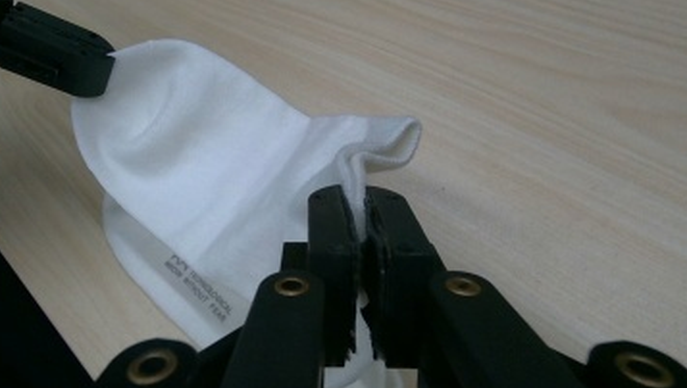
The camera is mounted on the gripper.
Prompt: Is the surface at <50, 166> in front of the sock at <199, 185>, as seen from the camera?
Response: no

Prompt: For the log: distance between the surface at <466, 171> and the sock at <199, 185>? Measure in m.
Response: roughly 0.122 m

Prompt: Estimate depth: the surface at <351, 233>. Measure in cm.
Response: roughly 8.6 cm

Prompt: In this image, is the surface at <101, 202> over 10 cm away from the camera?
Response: yes

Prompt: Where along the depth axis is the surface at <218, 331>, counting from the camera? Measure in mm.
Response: roughly 177 mm

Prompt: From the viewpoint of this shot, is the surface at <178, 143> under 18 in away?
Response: yes

